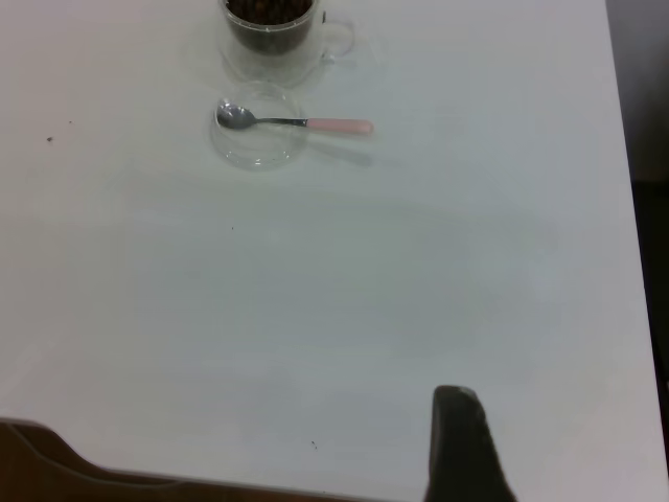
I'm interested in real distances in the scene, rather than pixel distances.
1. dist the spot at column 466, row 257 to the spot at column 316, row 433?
19.0 centimeters
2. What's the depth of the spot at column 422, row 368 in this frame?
48.5 centimeters
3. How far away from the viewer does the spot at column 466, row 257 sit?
53.0 centimeters
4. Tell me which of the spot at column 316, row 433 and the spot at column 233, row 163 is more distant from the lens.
the spot at column 233, row 163
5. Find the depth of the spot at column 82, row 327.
49.0 centimeters
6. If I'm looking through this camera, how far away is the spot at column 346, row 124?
53.7 centimeters
